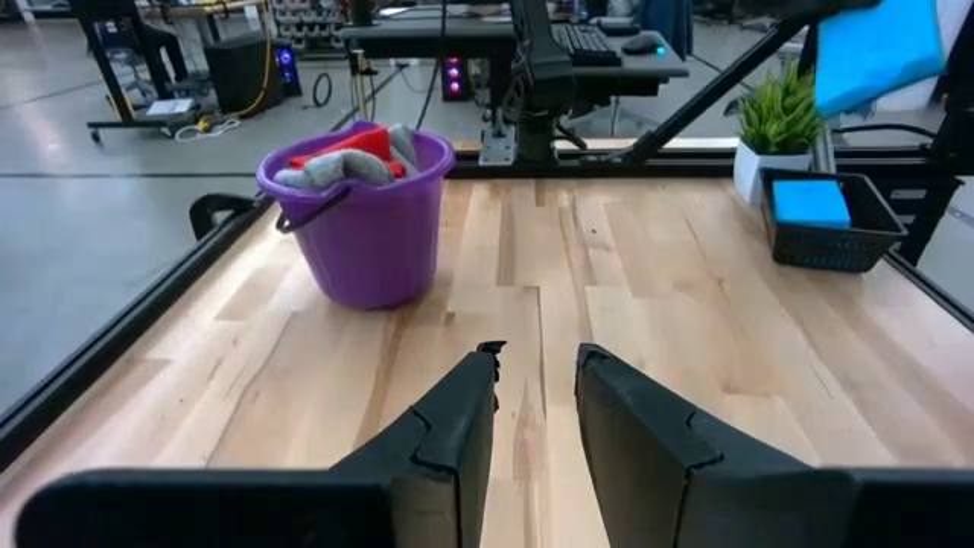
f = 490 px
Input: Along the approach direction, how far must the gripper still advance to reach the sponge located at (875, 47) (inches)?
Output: About 9.6 inches.
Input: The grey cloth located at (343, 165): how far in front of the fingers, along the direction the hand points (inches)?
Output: About 10.2 inches.
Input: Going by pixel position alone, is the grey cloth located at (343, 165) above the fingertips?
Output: Yes.
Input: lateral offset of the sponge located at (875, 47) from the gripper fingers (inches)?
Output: 9.2 inches right.
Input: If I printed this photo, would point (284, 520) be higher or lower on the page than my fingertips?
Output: Lower.
